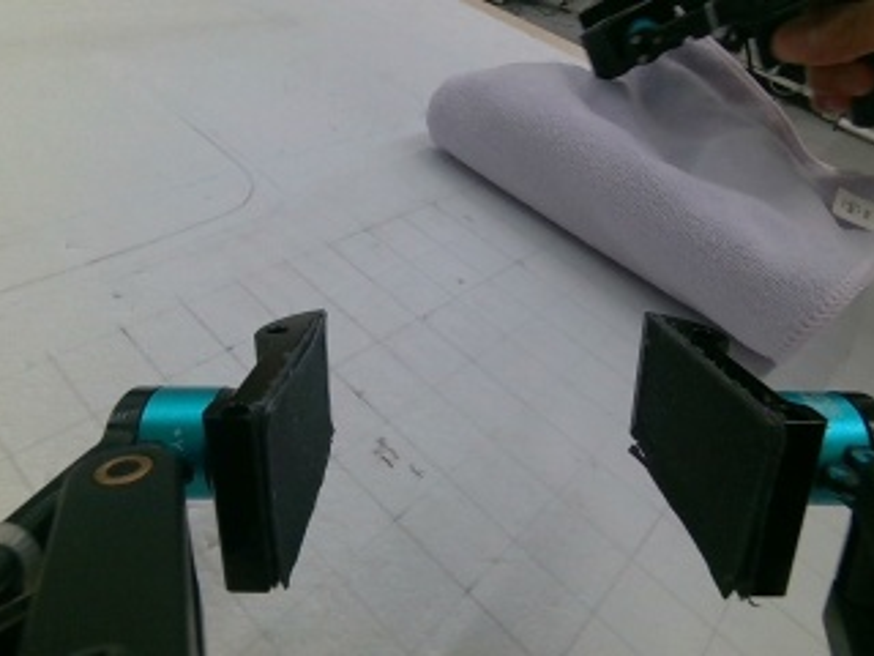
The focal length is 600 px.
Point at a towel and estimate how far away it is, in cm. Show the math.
Pixel: (670, 179)
Opposite edges: (526, 63), (870, 286)
Apparent size = √((870 - 526)² + (286 - 63)²) = 410 px
Actual size ≈ 16.6 cm
Distance = focal length × actual size / apparent size = 600 × 16.6 / 410 = 24.3 cm
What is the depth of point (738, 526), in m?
0.074
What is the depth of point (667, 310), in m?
0.239
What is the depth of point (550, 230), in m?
0.264
